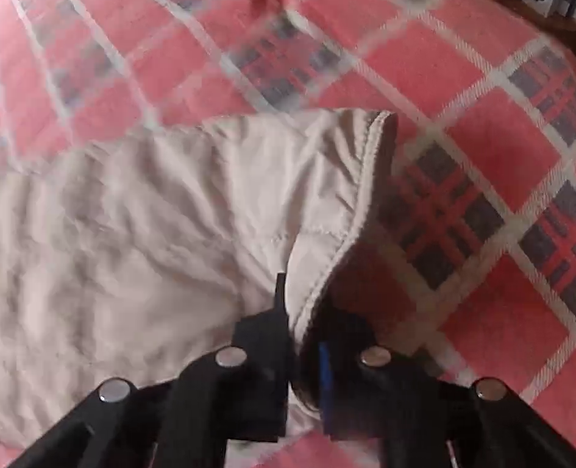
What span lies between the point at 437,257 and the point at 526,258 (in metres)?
0.037

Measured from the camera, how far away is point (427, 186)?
5.41 inches

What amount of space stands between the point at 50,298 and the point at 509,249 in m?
0.192

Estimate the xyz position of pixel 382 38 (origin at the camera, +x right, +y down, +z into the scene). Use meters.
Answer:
(0.045, -0.092, 0.155)

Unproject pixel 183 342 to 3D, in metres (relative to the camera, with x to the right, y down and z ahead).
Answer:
(-0.038, 0.039, 0.127)

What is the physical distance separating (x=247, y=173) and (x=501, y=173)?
0.102 metres

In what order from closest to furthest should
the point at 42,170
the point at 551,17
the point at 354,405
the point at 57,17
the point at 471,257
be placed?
the point at 354,405, the point at 471,257, the point at 42,170, the point at 57,17, the point at 551,17

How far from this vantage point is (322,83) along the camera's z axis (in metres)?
0.155

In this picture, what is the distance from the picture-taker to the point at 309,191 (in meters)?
0.120

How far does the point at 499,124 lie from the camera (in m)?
0.136

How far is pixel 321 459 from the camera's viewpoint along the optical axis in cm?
11.9

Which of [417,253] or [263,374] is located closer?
[263,374]

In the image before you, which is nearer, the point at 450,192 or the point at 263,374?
the point at 263,374

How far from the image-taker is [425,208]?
0.135m

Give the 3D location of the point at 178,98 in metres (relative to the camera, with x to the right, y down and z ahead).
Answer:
(-0.054, -0.064, 0.166)

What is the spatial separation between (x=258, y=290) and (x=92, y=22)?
0.720ft

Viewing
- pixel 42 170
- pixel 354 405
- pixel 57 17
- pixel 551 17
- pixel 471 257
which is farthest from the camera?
pixel 551 17

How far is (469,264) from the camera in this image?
5.01 inches

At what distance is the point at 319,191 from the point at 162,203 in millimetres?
66

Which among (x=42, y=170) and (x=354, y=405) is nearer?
(x=354, y=405)

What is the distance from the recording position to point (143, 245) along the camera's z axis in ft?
0.458

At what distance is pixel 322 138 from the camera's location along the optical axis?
0.122 meters

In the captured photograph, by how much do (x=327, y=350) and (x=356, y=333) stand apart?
0.033ft
